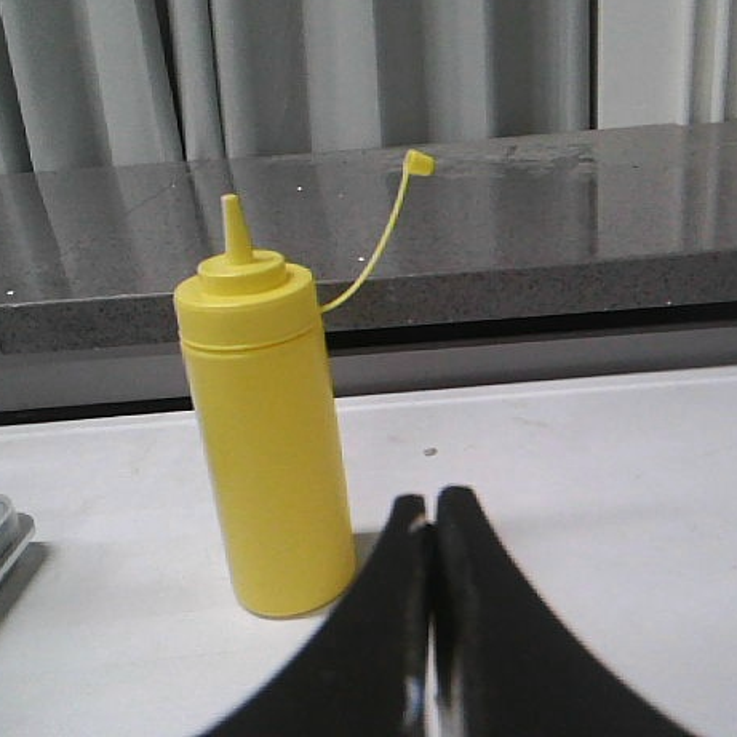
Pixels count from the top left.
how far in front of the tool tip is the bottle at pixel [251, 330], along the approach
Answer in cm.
Roughly 20.6cm
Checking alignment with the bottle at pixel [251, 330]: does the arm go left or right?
Left
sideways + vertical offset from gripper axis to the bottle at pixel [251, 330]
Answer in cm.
Left: 7.9cm, down: 4.1cm
